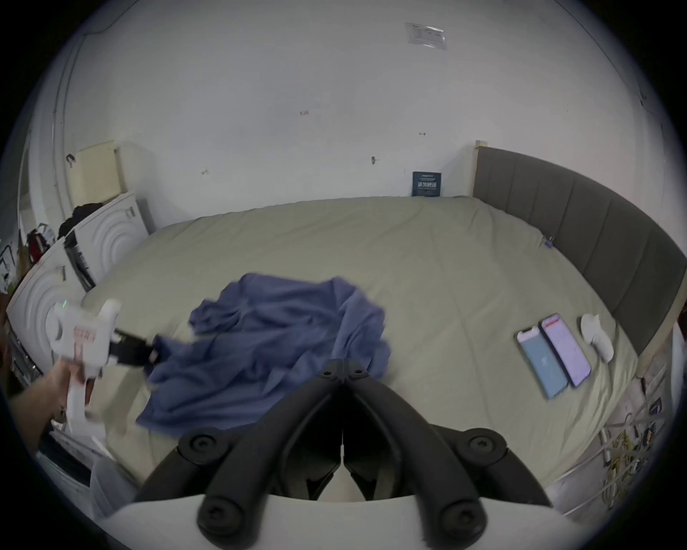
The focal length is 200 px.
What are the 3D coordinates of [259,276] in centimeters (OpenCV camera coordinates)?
(-17.0, 0.3, 39.0)

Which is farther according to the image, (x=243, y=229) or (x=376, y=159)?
(x=376, y=159)

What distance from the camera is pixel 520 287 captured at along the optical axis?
0.369 m

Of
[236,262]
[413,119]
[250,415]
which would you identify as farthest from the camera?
[413,119]

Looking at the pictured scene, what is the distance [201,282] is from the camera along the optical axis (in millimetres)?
460

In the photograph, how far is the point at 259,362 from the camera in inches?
9.71

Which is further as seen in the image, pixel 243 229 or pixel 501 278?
pixel 243 229

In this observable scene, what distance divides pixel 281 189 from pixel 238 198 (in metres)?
0.279

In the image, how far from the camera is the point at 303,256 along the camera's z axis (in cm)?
52.4

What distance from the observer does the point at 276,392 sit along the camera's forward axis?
0.220m

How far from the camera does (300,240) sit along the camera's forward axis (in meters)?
0.599

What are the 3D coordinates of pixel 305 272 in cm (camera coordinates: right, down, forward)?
(-8.9, -0.6, 46.3)

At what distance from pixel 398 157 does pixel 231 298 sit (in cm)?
105.0

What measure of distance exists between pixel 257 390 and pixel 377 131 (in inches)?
45.14

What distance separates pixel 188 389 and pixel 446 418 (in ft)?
1.161

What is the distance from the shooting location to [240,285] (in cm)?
37.3

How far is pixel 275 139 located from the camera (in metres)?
0.885

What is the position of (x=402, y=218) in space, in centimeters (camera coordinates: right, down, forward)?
(21.0, -20.5, 69.5)

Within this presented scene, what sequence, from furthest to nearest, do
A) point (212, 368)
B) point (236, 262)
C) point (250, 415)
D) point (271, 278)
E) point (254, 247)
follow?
point (254, 247)
point (236, 262)
point (271, 278)
point (212, 368)
point (250, 415)

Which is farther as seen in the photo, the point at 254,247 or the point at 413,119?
the point at 413,119

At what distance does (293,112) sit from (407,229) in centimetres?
84.8

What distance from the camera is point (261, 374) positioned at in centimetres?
23.7

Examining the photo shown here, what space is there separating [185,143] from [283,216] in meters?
0.913
